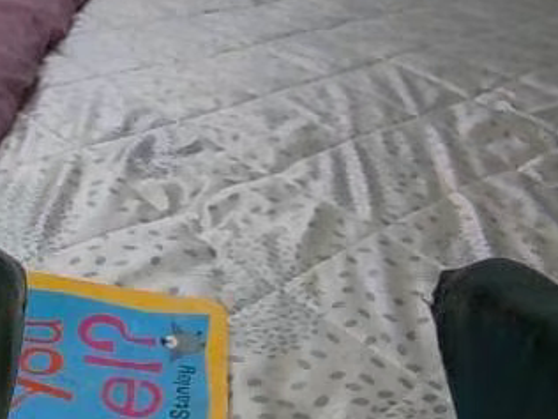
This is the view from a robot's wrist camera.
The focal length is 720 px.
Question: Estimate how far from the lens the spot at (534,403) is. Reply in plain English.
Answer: Approximately 0.078 m.

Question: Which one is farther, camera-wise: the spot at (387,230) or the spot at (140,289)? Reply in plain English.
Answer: The spot at (387,230) is the more distant one.

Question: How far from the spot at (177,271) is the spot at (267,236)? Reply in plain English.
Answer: 0.073 m

